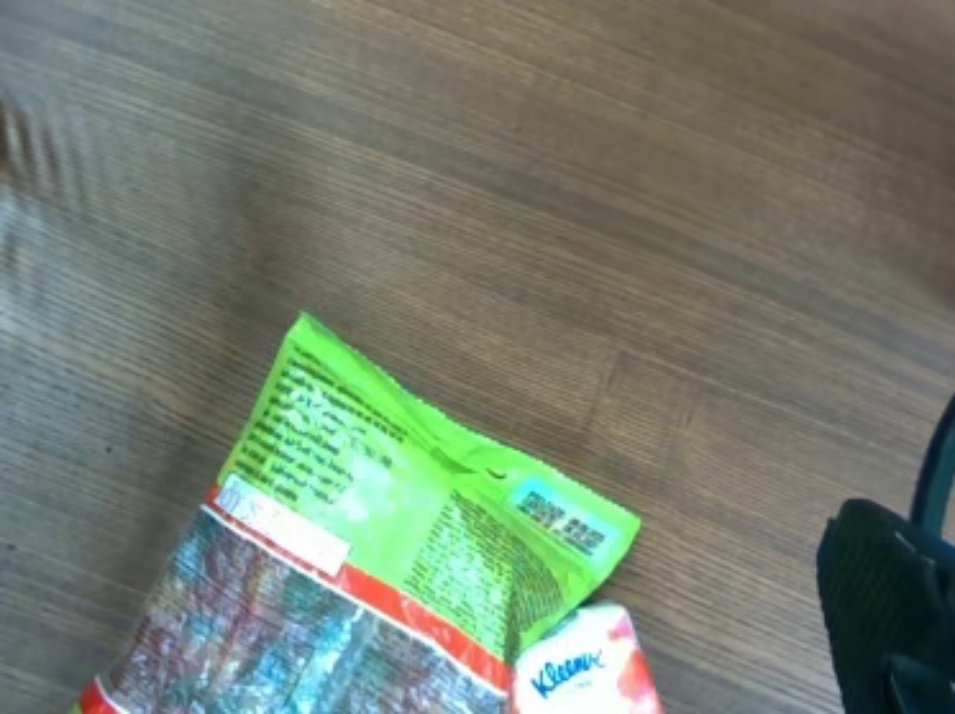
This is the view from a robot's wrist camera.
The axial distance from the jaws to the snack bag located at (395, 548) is 130 mm.
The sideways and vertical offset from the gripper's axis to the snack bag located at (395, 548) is 4 mm left and 132 mm down.
